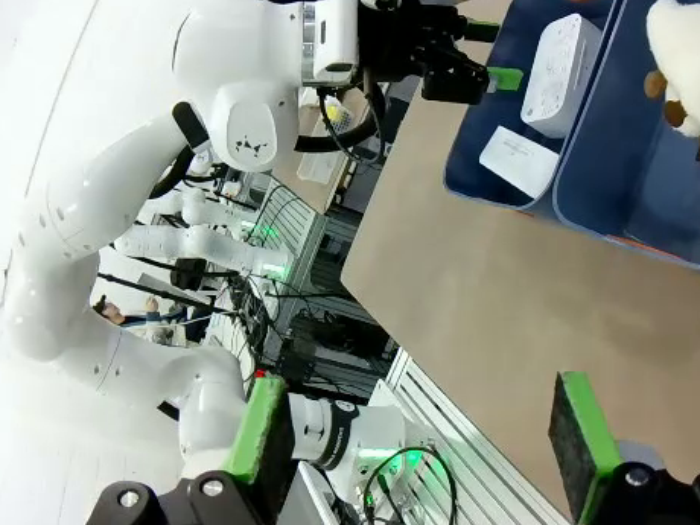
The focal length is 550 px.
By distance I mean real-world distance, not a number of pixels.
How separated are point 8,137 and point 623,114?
4.478 m

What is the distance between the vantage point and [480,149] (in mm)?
635

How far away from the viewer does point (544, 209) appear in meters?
0.471

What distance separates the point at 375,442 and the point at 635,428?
0.589 meters

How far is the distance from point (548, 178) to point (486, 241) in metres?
0.210

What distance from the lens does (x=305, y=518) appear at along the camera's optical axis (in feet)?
3.655

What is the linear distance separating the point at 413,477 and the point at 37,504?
2.661 m

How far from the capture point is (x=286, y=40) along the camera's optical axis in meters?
0.484

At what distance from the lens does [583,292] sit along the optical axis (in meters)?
0.501

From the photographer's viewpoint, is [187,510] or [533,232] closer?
[187,510]

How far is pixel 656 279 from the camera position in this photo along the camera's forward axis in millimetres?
425

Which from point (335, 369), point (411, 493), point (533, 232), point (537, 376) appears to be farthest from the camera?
point (335, 369)

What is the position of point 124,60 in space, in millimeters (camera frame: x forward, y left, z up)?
(3885, 1797, 1555)

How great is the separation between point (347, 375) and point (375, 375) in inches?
5.17

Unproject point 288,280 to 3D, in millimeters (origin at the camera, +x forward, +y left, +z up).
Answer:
(1987, 223, -66)

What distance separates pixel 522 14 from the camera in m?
0.606

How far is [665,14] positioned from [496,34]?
0.929 feet

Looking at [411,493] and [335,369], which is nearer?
[411,493]

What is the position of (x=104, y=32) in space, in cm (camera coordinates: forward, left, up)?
(378.6, 196.4, 176.7)

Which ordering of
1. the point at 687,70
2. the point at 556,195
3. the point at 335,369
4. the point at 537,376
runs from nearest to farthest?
the point at 687,70 < the point at 556,195 < the point at 537,376 < the point at 335,369

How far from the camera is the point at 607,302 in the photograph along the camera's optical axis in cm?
47.2

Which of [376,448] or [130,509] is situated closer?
[130,509]

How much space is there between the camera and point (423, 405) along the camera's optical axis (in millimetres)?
967
